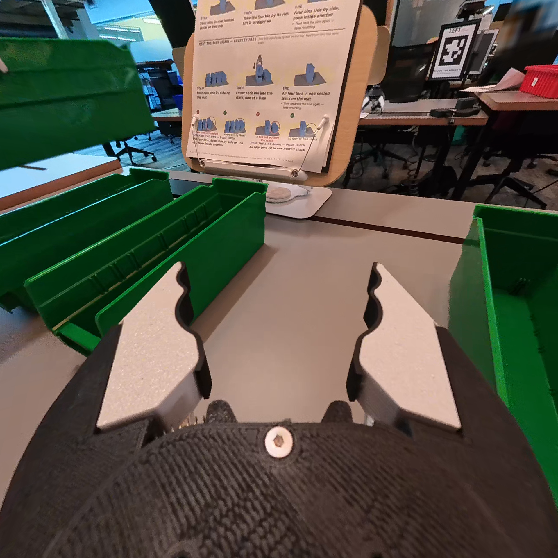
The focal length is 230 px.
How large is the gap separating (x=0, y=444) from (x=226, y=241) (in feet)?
0.915

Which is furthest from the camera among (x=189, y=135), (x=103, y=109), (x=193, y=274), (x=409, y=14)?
(x=409, y=14)

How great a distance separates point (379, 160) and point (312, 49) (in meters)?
3.064

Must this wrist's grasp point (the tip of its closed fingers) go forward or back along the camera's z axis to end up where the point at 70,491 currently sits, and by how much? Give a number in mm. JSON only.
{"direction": "back", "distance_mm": 107}

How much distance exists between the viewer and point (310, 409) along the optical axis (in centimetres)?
21.2

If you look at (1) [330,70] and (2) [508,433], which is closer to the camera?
(2) [508,433]

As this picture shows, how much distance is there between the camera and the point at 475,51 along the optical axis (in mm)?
2235

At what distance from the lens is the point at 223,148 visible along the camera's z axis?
1.415ft

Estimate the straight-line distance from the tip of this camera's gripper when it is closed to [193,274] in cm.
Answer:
14.8

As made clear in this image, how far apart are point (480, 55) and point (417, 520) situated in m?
3.602

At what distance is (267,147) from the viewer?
0.397 m

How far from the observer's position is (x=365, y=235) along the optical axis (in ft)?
1.377

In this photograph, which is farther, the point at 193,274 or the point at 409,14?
the point at 409,14

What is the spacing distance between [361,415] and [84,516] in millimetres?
213

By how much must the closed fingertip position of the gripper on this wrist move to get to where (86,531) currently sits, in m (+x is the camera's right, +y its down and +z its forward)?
(-0.032, 0.056, -0.114)

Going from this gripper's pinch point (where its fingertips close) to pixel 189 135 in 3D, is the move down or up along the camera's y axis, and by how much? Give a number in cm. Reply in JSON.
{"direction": "up", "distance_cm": 26.6}

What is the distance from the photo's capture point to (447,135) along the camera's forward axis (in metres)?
1.265

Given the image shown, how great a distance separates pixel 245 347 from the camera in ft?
0.866

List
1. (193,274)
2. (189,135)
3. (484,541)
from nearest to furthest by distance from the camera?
(484,541), (193,274), (189,135)

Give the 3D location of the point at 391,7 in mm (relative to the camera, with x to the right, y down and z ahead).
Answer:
(1970, -4763, 4105)

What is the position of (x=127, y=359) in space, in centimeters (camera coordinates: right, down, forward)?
(-4.6, 2.4, 7.1)

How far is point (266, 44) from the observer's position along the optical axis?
1.214ft

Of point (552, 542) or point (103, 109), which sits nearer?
point (552, 542)

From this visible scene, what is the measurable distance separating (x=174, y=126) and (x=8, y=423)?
236.6 centimetres

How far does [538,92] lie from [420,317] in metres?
1.850

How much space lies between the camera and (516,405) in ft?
0.668

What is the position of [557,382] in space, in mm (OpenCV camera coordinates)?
(246, 91, 207)
